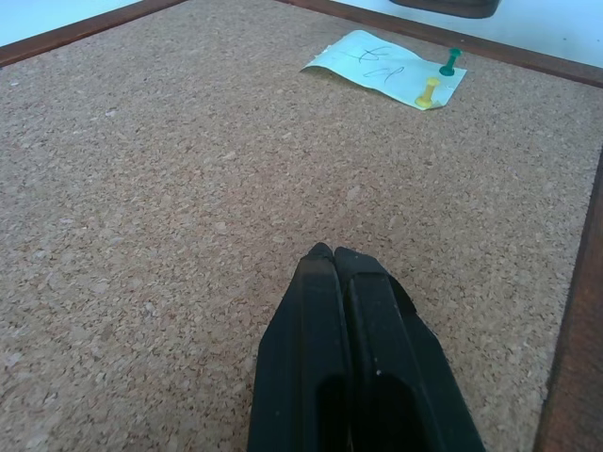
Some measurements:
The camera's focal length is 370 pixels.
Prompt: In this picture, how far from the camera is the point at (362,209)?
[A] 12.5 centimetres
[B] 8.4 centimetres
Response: [A]

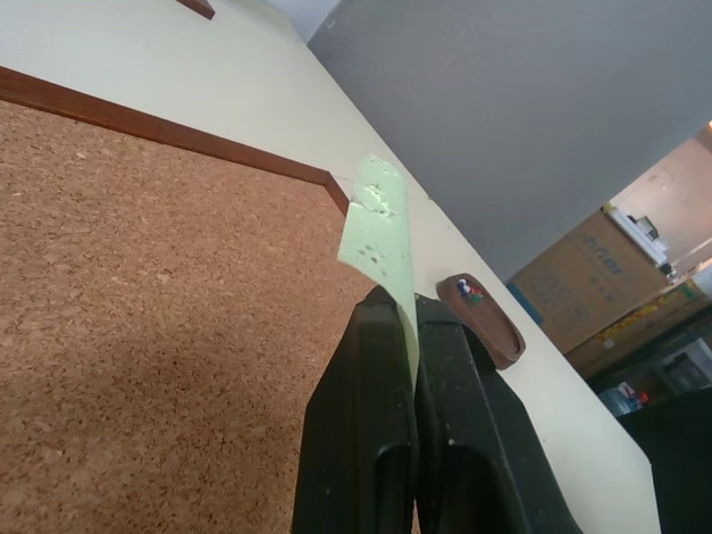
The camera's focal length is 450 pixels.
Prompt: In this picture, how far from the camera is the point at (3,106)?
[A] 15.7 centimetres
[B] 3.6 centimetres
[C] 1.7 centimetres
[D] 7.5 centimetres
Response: [A]

